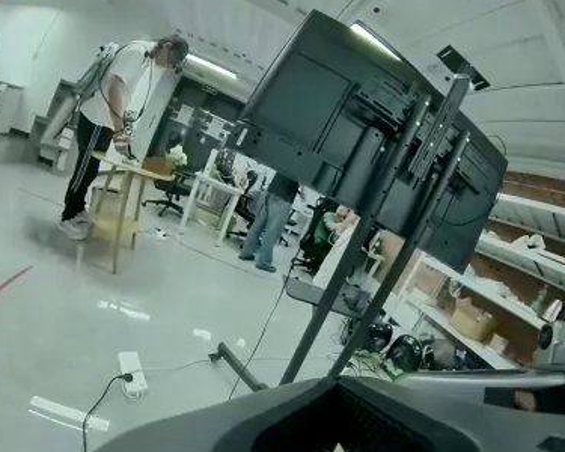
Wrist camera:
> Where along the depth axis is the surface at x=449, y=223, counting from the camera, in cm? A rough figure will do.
86 cm
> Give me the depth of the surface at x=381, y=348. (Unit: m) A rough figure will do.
1.58 m
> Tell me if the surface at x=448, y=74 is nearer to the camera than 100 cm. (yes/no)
No
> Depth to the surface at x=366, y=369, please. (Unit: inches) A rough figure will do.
57 in
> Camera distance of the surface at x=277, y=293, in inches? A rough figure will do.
93 in
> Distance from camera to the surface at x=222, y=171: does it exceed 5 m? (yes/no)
No
